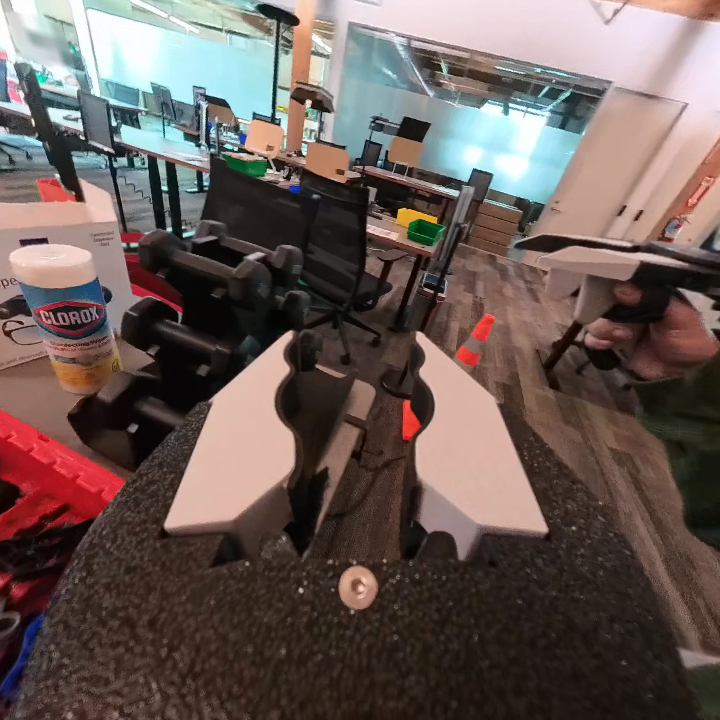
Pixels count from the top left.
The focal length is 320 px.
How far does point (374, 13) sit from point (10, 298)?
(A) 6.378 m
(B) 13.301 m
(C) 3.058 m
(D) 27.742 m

A

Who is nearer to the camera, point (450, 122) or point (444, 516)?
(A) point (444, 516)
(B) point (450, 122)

A

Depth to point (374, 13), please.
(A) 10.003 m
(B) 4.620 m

B

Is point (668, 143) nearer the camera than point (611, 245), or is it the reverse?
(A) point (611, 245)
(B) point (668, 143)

A

